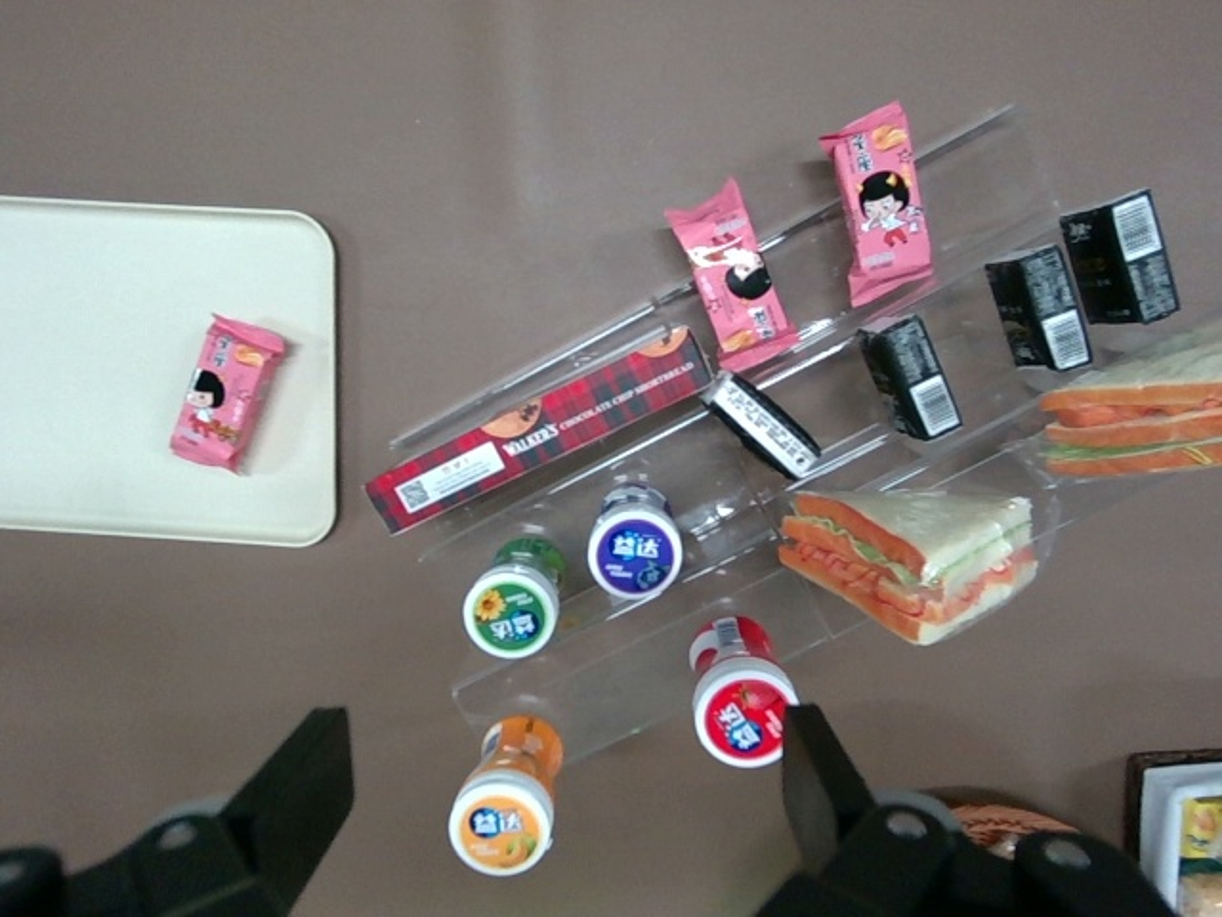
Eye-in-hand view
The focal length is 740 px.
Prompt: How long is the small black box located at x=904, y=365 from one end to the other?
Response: Roughly 7.7 cm at its longest.

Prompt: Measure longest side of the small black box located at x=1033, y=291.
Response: Maybe 7.2 cm.

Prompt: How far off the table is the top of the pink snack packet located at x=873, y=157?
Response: It reaches 6.6 cm.

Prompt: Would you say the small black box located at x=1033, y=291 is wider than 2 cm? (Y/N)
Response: Y.

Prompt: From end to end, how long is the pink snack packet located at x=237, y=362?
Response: It measures roughly 11.5 cm.

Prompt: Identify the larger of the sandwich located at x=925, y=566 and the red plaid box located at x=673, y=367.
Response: The red plaid box is the bigger object.

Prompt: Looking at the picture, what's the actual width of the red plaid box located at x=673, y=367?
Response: About 3.9 cm.

